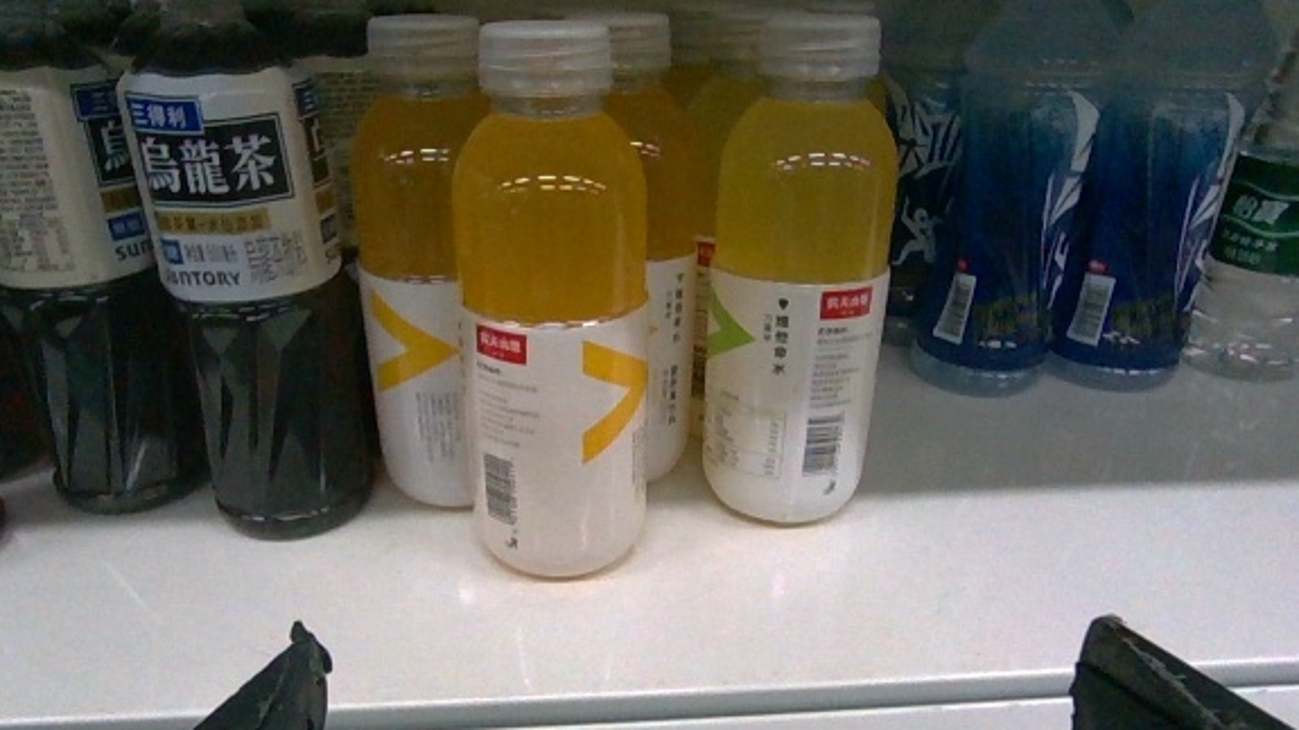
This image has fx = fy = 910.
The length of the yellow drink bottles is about 0.182 m.
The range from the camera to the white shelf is 0.290 m.
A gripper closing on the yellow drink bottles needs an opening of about 0.060 m.
